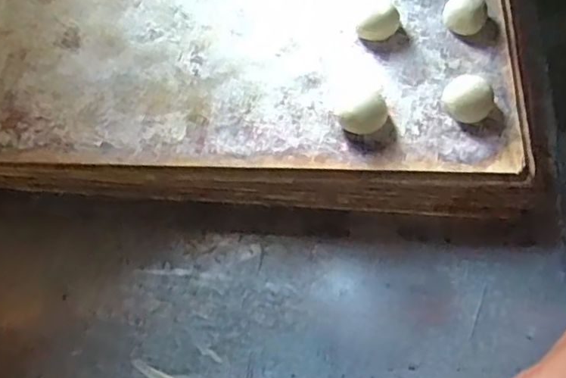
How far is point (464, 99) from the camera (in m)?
0.507
